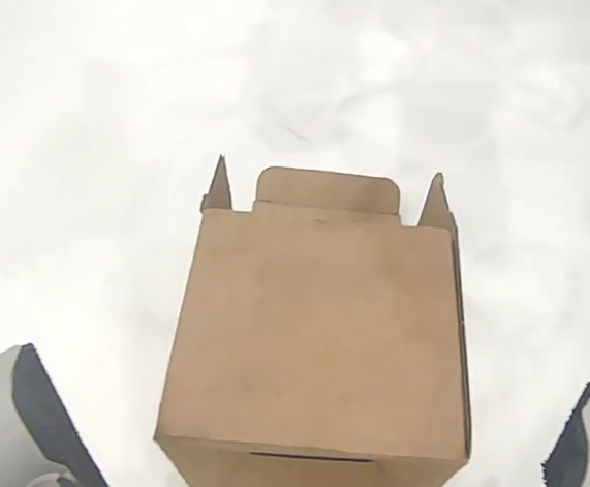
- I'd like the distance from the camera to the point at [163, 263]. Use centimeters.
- 26.0 centimeters.
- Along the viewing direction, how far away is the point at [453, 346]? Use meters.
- 0.137 meters.
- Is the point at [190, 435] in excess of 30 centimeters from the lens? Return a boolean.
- False
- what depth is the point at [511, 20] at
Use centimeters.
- 42.2 centimeters.
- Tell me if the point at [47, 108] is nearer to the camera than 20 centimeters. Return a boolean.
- False
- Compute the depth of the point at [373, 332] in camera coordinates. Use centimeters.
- 13.8 centimeters.
